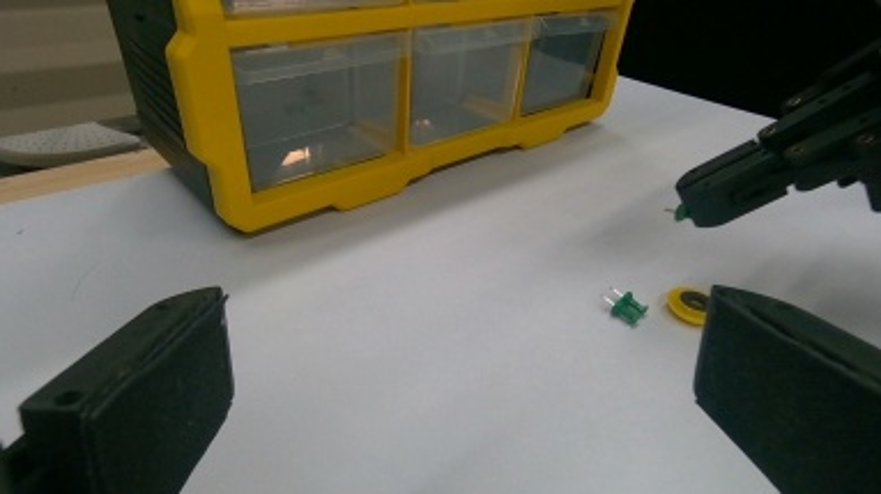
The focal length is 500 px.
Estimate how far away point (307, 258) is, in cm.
29.1
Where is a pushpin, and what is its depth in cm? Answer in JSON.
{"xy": [626, 309], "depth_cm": 25.9}
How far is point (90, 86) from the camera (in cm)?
111.9
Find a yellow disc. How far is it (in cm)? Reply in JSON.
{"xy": [684, 299], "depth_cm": 26.9}
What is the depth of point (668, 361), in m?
0.236
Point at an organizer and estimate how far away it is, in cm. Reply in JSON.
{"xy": [313, 97], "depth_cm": 29.4}
